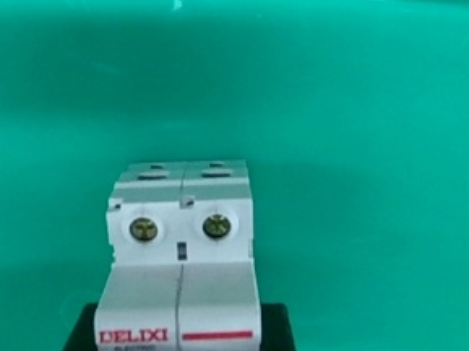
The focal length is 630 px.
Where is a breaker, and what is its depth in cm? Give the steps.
Location: (177, 312)
Opposite edges: (96, 331), (260, 327)
Size in the image = √((260 - 96)² + (331 - 327)²) = 164 px
Real size ≈ 3.6 cm
Depth = focal length · real size / size in the image = 630 · 3.6 / 164 = 13.8 cm
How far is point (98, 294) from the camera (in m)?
0.202
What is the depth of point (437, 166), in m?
0.196
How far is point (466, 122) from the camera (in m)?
0.193
